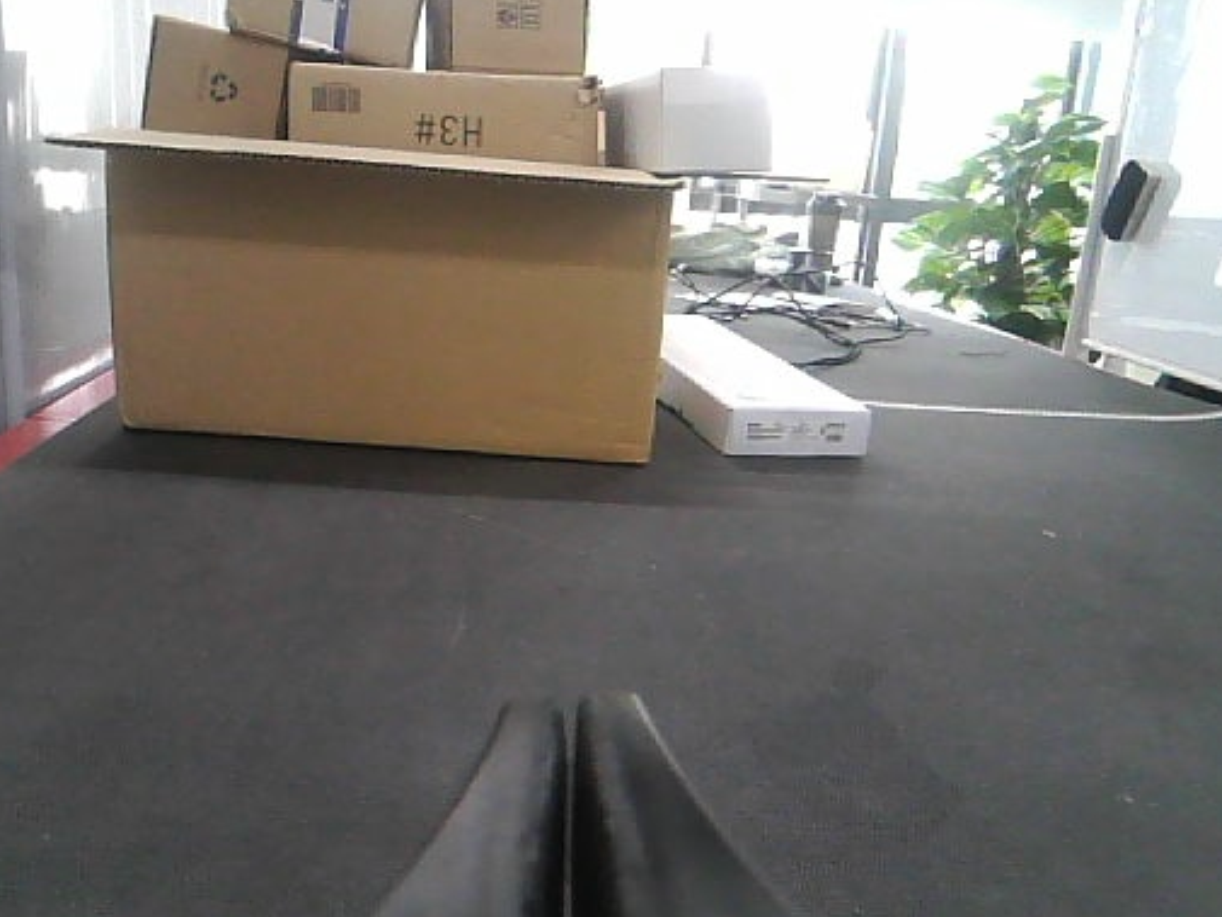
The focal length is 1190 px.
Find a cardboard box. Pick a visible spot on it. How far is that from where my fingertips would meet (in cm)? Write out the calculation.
Where the fingertips would meet: at (577, 777), depth ~ 12.0 cm
Cardboard box: at (378, 306), depth ~ 95.6 cm
Forward = object depth - fingertip depth = 95.6 - 12.0 = 83.6 cm
Right of the fingertips ~ -15.7 cm
Down from the fingertips ~ -16.9 cm
Distance = sqrt(forward**2 + right**2 + down**2) = sqrt(83.6**2 + (-15.7)**2 + (-16.9)**2) = 86.7 cm
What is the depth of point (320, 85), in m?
0.949
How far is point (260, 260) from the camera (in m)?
0.941
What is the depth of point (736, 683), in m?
0.608
